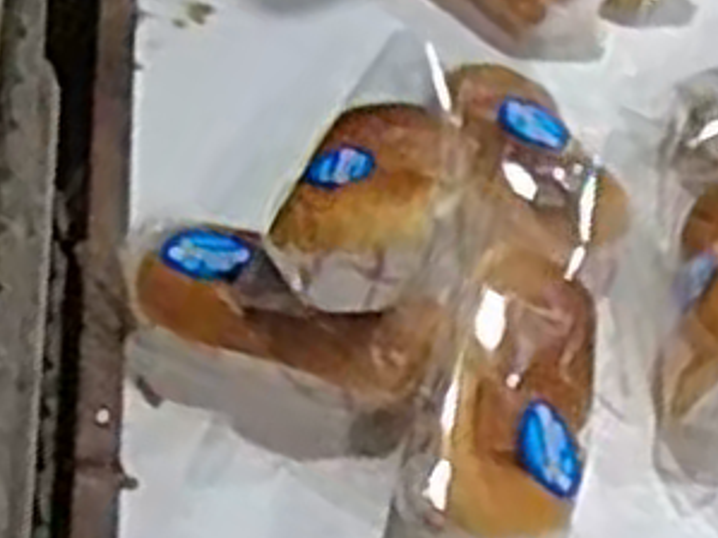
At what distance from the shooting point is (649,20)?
98.2 cm

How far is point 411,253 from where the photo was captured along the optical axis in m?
0.698

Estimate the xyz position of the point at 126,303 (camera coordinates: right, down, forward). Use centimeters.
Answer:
(-10.5, 1.6, 76.1)

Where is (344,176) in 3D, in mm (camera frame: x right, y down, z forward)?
(-6, -39, 715)

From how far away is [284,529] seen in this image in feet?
2.266

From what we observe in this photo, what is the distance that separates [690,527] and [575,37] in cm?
34.2

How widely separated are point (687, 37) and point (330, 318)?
14.24 inches

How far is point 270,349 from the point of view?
0.722 m

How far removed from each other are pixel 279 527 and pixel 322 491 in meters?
0.027

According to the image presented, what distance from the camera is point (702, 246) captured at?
0.763m

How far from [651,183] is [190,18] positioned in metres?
0.283

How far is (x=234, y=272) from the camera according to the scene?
0.738m

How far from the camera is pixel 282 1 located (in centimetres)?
98.8

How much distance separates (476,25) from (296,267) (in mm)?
318

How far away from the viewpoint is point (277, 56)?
949 millimetres

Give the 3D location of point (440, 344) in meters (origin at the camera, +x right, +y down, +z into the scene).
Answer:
(0.034, 0.032, 0.711)

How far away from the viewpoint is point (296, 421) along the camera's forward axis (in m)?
0.724
